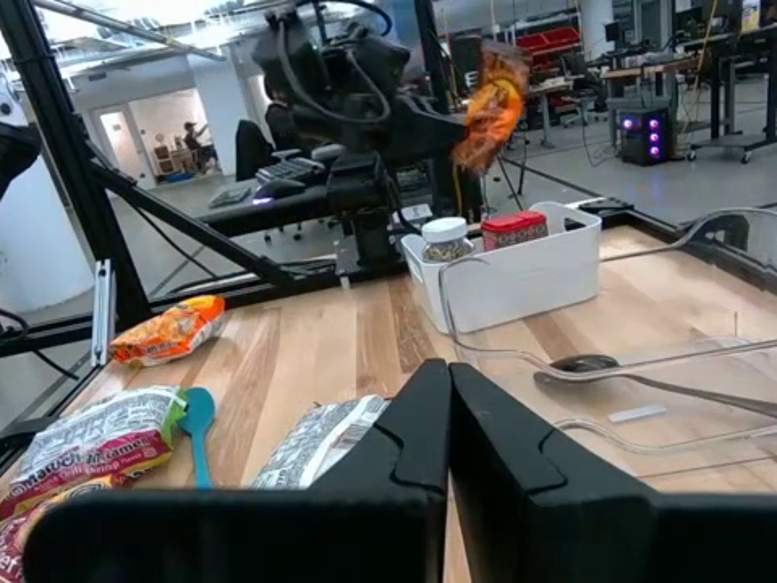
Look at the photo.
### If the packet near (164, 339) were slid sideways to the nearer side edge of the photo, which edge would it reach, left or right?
left

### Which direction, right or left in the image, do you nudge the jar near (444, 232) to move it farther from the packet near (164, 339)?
right

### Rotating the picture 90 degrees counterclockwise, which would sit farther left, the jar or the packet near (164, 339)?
the jar

